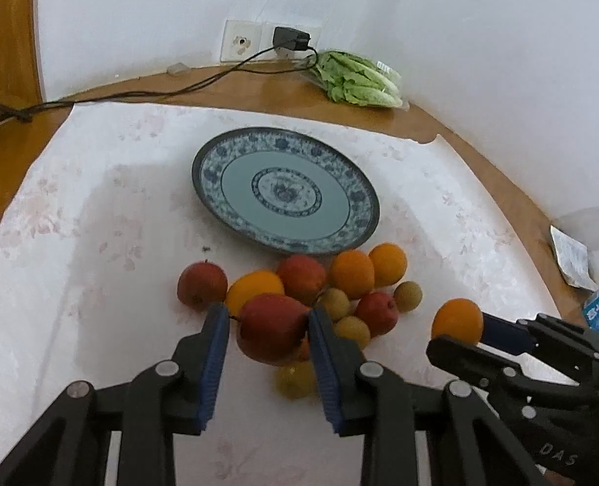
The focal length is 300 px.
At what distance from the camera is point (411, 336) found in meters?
0.218

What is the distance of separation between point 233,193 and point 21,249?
0.185m

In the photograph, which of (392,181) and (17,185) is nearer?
(17,185)

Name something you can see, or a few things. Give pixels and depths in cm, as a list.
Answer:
- orange [457,320]: 14.3 cm
- red apple [273,328]: 11.4 cm

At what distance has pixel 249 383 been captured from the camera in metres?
0.162

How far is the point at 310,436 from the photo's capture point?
151 mm

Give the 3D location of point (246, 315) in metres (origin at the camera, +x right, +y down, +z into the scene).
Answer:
(-0.021, 0.029, 0.117)

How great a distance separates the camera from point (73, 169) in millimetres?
218

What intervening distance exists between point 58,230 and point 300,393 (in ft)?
0.685

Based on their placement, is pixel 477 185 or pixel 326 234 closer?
pixel 326 234

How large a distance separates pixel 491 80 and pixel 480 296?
1.768ft

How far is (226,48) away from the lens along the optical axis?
464 mm

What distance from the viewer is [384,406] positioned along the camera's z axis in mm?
65

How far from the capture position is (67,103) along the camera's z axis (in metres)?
0.285

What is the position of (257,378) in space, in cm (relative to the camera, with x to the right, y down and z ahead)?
(-2.3, 8.1, 16.5)

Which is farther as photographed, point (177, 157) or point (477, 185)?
point (477, 185)

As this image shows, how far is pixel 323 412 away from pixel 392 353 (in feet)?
0.233

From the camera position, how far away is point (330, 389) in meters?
0.080
